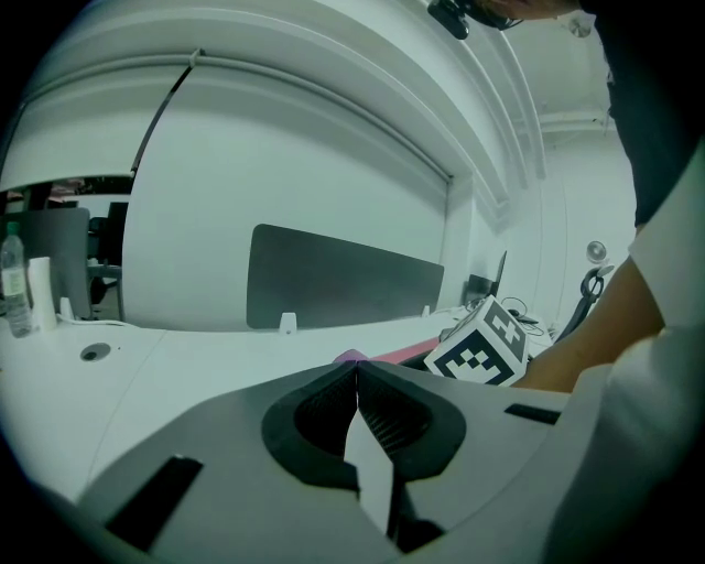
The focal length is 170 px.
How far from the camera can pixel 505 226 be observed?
1.49m

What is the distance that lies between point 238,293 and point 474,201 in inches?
60.52

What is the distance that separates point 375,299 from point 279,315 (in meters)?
0.29

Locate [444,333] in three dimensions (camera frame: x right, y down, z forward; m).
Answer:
(0.113, 0.066, 0.188)

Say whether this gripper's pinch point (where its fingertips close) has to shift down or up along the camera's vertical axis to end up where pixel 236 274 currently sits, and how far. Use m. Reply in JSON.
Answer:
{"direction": "up", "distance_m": 0.073}

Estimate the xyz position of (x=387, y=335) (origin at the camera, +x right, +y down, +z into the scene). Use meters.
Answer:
(0.098, 0.163, 0.472)

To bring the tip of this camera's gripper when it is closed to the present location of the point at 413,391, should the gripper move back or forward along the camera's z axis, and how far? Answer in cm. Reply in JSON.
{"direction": "back", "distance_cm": 4.3}

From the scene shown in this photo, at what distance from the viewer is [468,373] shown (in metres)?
0.11

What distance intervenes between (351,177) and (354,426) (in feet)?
2.76

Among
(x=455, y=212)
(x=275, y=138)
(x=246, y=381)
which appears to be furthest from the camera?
(x=455, y=212)

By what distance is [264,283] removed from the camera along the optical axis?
332mm

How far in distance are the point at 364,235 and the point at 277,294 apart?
54.6 centimetres

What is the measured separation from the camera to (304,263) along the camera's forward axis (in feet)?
1.23

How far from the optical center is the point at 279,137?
1.617 ft

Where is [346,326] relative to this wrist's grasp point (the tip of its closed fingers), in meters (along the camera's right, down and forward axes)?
(-0.030, 0.087, 0.383)

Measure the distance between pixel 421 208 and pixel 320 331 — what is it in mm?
980

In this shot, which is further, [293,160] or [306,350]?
[293,160]

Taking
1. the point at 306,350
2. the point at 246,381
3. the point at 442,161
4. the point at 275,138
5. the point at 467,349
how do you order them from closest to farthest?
the point at 467,349 → the point at 246,381 → the point at 306,350 → the point at 275,138 → the point at 442,161

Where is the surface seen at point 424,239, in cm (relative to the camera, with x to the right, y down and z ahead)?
(47.7, -27.6, 105.5)

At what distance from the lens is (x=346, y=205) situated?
2.312 ft

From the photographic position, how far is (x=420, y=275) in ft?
2.09

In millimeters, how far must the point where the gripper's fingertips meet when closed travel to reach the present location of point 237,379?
233

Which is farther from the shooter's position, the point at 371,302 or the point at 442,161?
the point at 442,161

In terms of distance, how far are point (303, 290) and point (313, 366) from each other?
0.17m

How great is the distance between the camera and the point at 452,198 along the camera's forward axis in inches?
44.21

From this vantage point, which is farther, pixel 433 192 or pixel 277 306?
pixel 433 192

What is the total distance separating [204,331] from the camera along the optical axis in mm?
471
